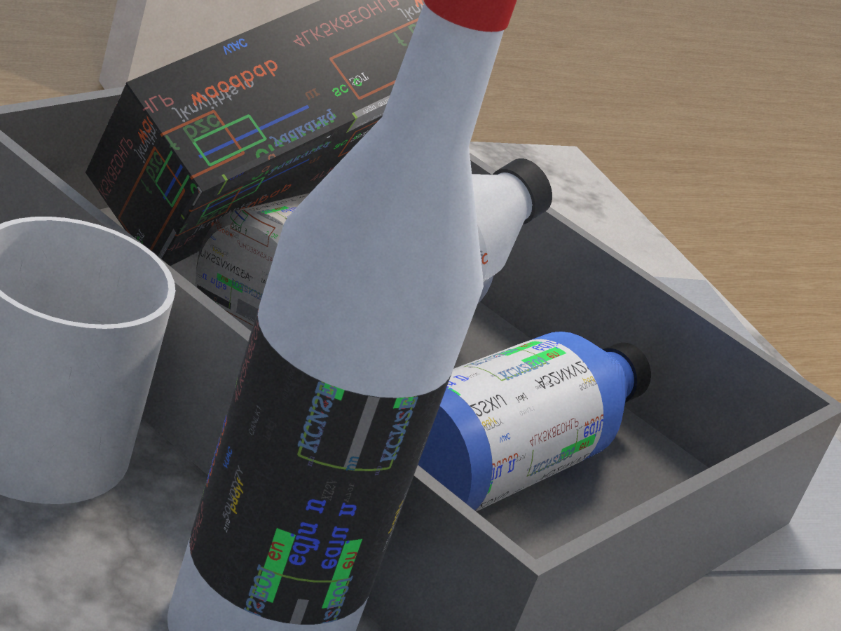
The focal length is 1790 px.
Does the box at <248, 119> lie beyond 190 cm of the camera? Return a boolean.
False
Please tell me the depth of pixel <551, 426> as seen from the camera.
83.5 cm.
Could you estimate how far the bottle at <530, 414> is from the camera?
82.6 cm.
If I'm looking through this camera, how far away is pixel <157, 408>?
83.0 cm.
